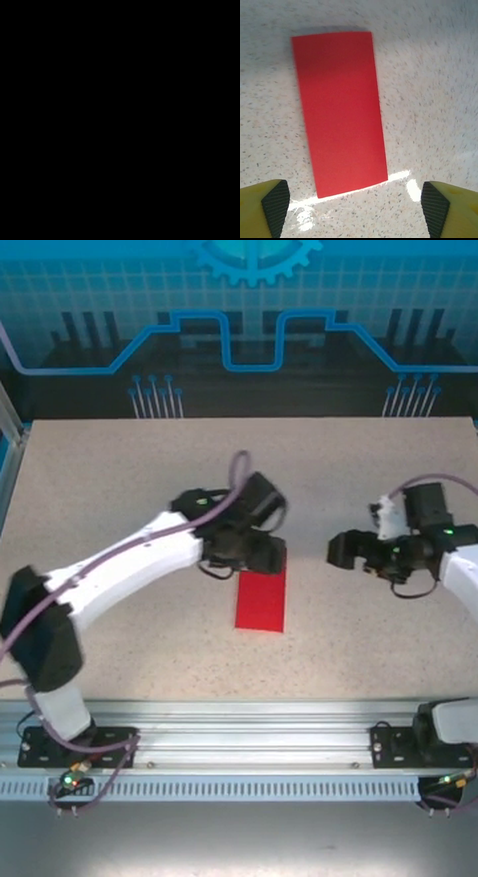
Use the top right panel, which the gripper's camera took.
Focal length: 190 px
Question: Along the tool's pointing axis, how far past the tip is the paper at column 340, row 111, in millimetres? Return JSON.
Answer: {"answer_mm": 152}

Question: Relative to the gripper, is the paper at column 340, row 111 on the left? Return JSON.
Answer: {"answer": true}

